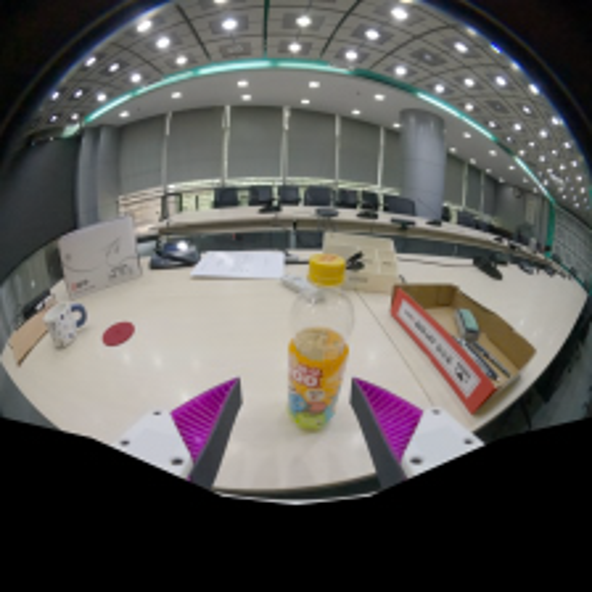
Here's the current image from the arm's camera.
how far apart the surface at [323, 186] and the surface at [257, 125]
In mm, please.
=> My estimate is 2203 millimetres.
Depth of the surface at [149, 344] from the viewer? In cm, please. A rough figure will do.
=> Somewhere near 38 centimetres.
